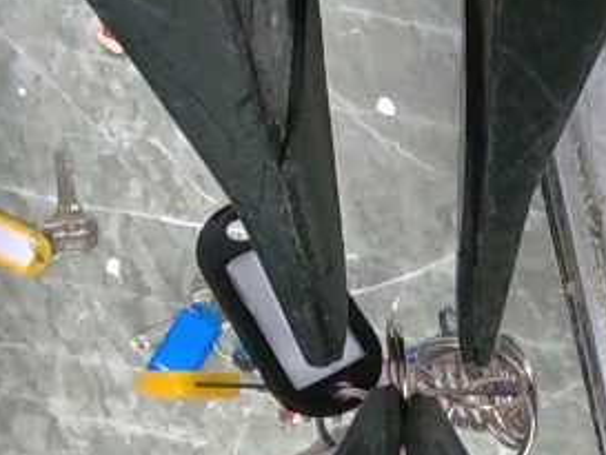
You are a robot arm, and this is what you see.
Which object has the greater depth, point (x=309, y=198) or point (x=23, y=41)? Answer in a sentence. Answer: It would be point (x=23, y=41).
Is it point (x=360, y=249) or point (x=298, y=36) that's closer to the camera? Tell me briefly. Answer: Should be point (x=298, y=36).
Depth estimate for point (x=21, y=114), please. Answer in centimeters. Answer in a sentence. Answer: I'd say 45.7cm.
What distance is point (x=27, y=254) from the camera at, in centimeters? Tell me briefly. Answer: Around 44.2cm.
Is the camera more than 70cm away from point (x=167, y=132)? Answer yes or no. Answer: no
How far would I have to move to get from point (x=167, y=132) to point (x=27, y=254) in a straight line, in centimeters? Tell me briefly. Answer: About 9.1cm apart.
